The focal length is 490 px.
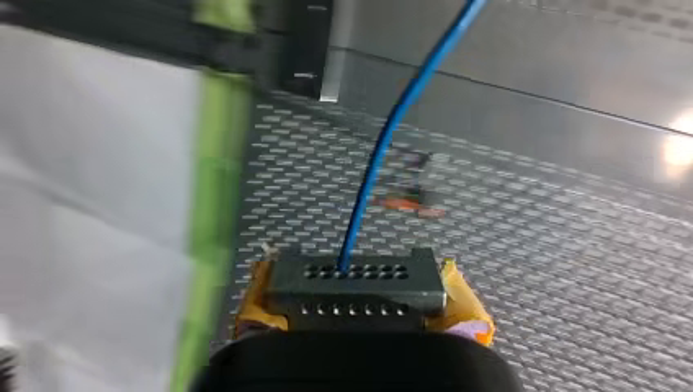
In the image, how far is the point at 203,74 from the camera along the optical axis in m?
0.50

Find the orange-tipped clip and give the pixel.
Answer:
(406,201)

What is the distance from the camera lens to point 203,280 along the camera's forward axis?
569 millimetres

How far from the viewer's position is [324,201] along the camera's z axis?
0.50 m

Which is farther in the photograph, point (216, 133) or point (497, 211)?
point (216, 133)

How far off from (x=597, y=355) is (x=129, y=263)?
521mm

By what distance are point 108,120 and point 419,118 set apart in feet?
1.12

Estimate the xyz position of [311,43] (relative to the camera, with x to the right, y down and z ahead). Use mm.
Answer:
(-35, -155, 458)

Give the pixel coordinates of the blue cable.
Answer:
[384, 147]

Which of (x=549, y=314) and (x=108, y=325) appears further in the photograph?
(x=108, y=325)

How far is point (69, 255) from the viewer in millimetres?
624

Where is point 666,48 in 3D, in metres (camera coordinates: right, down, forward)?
(0.251, -0.128, 0.390)

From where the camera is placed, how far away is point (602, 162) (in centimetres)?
42.5

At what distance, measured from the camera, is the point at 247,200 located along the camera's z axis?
525 mm

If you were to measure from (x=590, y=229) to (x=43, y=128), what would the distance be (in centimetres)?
60.0

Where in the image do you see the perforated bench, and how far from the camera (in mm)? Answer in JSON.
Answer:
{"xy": [572, 270], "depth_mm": 455}

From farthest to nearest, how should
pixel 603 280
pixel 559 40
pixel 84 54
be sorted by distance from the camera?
pixel 84 54
pixel 603 280
pixel 559 40

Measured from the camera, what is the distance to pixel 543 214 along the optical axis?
17.67 inches

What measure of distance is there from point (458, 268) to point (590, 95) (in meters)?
0.19

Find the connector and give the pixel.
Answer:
(355, 283)

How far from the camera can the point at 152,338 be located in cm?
61.9
